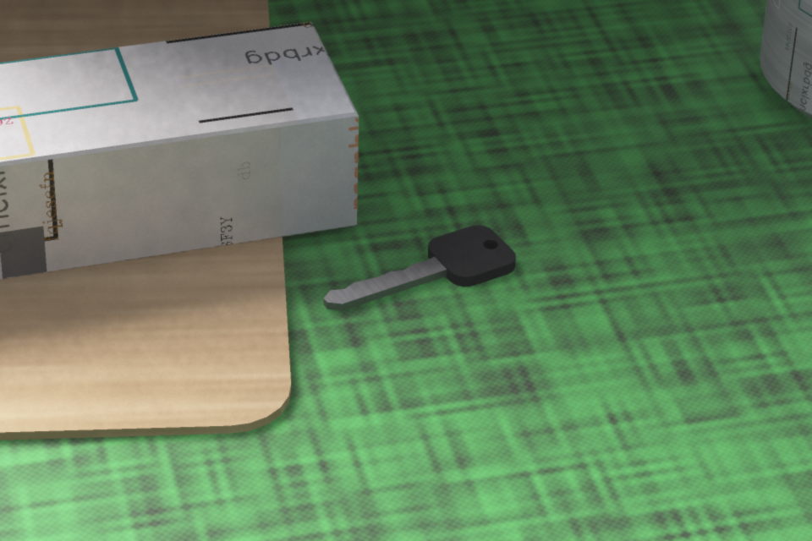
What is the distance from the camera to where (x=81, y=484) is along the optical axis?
581mm

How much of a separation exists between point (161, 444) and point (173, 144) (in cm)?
8.0

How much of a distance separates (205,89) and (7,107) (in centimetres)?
5.1

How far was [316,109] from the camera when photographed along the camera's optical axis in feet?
2.098

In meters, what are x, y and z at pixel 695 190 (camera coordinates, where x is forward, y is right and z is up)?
(0.682, 0.078, 0.022)

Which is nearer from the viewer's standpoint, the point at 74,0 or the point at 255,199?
the point at 255,199

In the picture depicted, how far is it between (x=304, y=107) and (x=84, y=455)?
110mm

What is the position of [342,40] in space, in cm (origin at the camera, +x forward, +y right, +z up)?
(73.9, -1.8, 6.7)

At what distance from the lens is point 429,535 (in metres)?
0.570

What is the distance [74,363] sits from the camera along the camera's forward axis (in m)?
0.612

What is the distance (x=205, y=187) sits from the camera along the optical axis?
25.13 inches

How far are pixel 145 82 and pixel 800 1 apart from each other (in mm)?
181

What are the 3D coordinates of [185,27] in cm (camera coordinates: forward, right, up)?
(73.7, -6.4, 7.1)

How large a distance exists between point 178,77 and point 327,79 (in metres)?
0.038

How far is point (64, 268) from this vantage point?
64.1 cm

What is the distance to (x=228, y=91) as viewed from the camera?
645mm

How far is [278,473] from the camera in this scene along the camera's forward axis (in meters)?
0.586

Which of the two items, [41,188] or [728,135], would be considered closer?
[41,188]

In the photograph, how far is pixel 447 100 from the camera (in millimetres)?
714

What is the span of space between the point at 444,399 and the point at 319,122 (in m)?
0.080
